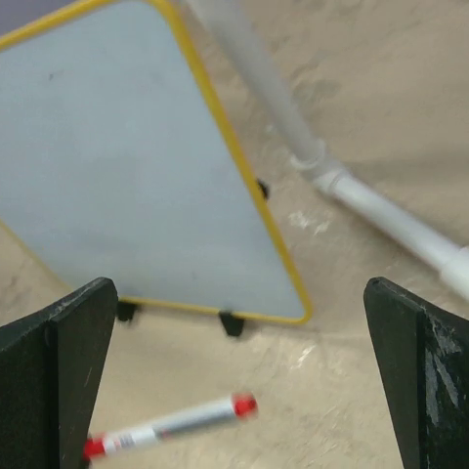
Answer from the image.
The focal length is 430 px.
Prompt: how far left or right do the fingers have to go to be in line with the whiteboard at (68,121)
Use cm.
Response: Estimate: 12.3 centimeters left.

Prompt: how much distance between gripper fingers and the marker at (235,407)
Use cm.
Response: About 6.8 centimeters straight-line.

Prompt: Find the depth of the whiteboard. Use cm.
Response: 29.9 centimeters or so.

